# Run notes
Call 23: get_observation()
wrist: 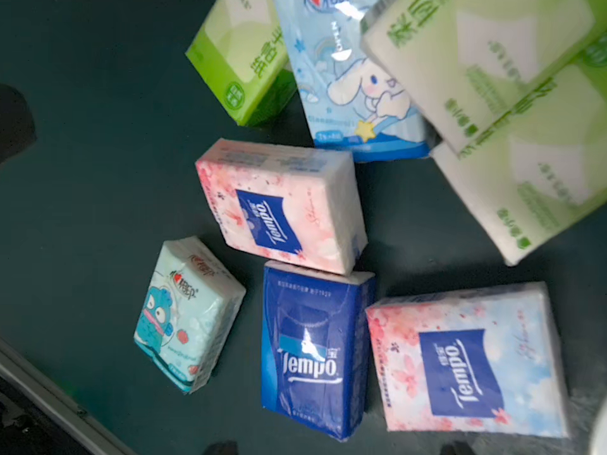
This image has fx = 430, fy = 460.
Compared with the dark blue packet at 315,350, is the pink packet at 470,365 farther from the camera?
no
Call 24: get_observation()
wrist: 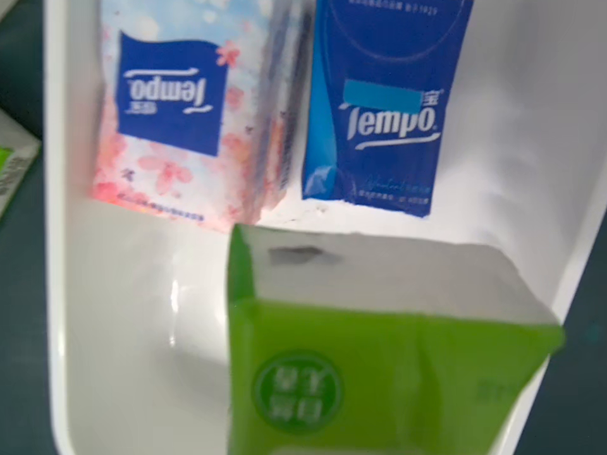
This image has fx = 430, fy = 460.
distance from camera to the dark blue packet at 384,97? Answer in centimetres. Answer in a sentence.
From where the picture was taken, the dark blue packet at 384,97 is about 13.9 centimeters away.
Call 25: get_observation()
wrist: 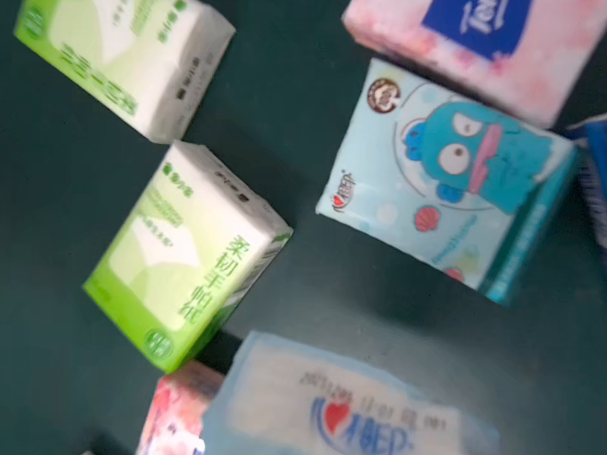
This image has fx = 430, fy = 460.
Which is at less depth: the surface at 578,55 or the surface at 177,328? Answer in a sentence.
When the surface at 578,55 and the surface at 177,328 are compared by distance to the camera, the closer is the surface at 578,55.
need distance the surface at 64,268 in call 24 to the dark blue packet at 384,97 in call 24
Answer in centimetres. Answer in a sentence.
The surface at 64,268 in call 24 and the dark blue packet at 384,97 in call 24 are 12.3 centimeters apart.
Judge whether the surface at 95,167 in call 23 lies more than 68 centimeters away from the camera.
no
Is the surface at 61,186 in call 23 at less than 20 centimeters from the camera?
no
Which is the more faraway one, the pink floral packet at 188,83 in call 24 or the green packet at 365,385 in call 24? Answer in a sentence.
In terms of distance to the camera, between the pink floral packet at 188,83 in call 24 and the green packet at 365,385 in call 24 the larger belongs to the pink floral packet.
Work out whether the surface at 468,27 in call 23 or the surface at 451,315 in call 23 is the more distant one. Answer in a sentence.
Of the two, the surface at 468,27 in call 23 and the surface at 451,315 in call 23, the farther is the surface at 451,315 in call 23.
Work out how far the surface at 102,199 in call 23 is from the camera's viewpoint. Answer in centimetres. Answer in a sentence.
The surface at 102,199 in call 23 appears at a camera distance of 32.3 centimeters.
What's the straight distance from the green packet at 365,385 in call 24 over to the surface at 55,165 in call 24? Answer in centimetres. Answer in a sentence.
The estimated distance from the surface at 55,165 in call 24 to the green packet at 365,385 in call 24 is 13.0 centimeters.
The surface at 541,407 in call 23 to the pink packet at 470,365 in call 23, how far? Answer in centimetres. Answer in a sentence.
The Euclidean distance from the surface at 541,407 in call 23 to the pink packet at 470,365 in call 23 measures 2.8 centimeters.
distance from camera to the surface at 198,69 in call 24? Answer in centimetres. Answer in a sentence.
The surface at 198,69 in call 24 appears at a camera distance of 13.1 centimeters.
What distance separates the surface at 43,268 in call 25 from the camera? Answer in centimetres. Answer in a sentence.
The surface at 43,268 in call 25 appears at a camera distance of 21.9 centimeters.
